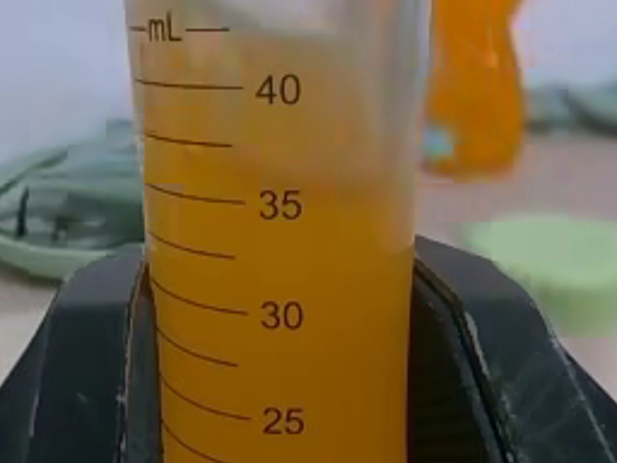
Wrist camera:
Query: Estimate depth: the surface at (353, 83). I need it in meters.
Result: That's 0.078 m.
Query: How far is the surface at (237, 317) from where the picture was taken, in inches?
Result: Close to 3.3 in.
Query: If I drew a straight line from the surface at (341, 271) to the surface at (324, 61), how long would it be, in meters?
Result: Just about 0.018 m.
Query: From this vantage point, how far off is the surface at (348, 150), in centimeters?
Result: Its depth is about 7.9 cm.
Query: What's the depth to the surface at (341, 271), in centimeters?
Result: Estimated at 8.2 cm.
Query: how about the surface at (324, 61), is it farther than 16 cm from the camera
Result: nope
